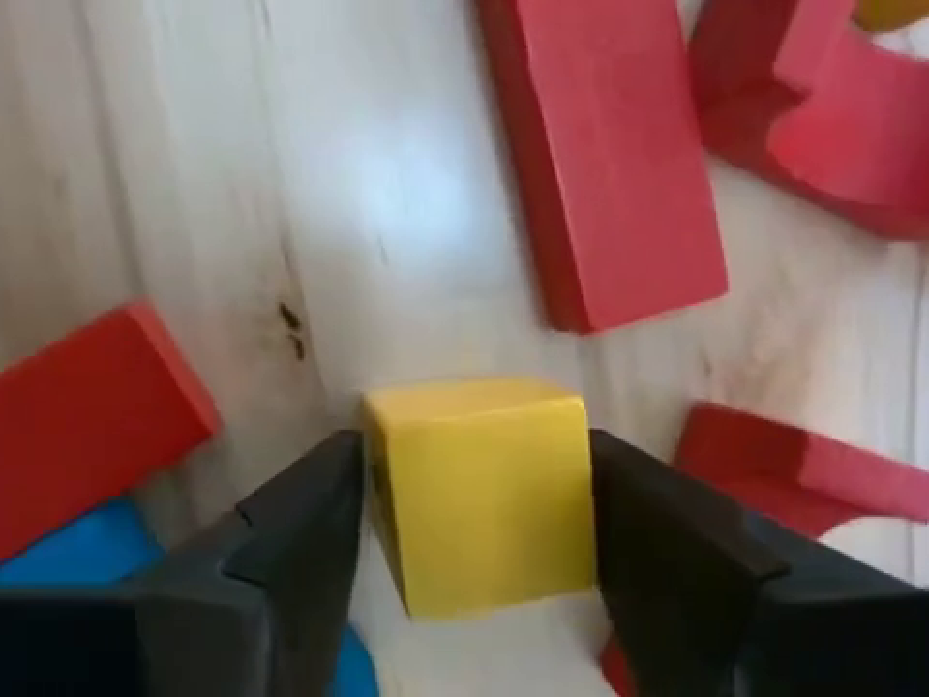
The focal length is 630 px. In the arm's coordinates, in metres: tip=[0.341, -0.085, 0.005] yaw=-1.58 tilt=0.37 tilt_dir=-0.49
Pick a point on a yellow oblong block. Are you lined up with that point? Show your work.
Yellow oblong block: pixel (480, 488)
Spot straight below the gripper: (469, 457)
Error right in the picture ~ -0.004 m
Error up in the picture ~ 0.000 m
Picture right, in the arm's axes = (cos(yaw), sin(yaw)) = (cos(-1.58), sin(-1.58)) = (-0.009, -1.000)
Picture up, in the arm's axes = (-sin(yaw), cos(yaw)) = (1.000, -0.009)
Move = error right * picture right + error up * picture up = -0.004 * (-0.009, -1.000) + 0.000 * (1.000, -0.009) = (0.000, 0.004) m
New position = tip + move = (0.341, -0.085) + (0.000, 0.004) = (0.341, -0.081) m
Length of the move = sqrt(0.000**2 + 0.004**2) = 0.004 m
Lined up (within 0.02 m)? 0.004 < 0.02, so yes
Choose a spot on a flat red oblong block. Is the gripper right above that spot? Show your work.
Flat red oblong block: pixel (600, 144)
Spot straight below the gripper: (469, 457)
Error right in the picture ~ 0.021 m
Error up in the picture ~ 0.053 m
Picture right, in the arm's axes = (cos(yaw), sin(yaw)) = (cos(-1.58), sin(-1.58)) = (-0.009, -1.000)
Picture up, in the arm's axes = (-sin(yaw), cos(yaw)) = (1.000, -0.009)
Move = error right * picture right + error up * picture up = 0.021 * (-0.009, -1.000) + 0.053 * (1.000, -0.009) = (0.053, -0.021) m
New position = tip + move = (0.341, -0.085) + (0.053, -0.021) = (0.394, -0.106) m
Length of the move = sqrt(0.053**2 + (-0.021)**2) = 0.057 m
Lined up (within 0.02 m)? 0.057 >= 0.02, so no
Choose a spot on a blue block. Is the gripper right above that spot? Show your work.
Blue block: pixel (68, 548)
Spot straight below the gripper: (469, 457)
Error right in the picture ~ -0.064 m
Error up in the picture ~ -0.012 m
Picture right, in the arm's axes = (cos(yaw), sin(yaw)) = (cos(-1.58), sin(-1.58)) = (-0.009, -1.000)
Picture up, in the arm's axes = (-sin(yaw), cos(yaw)) = (1.000, -0.009)
Move = error right * picture right + error up * picture up = -0.064 * (-0.009, -1.000) + (-0.012) * (1.000, -0.009) = (-0.011, 0.064) m
New position = tip + move = (0.341, -0.085) + (-0.011, 0.064) = (0.330, -0.021) m
Length of the move = sqrt((-0.011)**2 + 0.064**2) = 0.065 m
Lined up (within 0.02 m)? 0.065 >= 0.02, so no
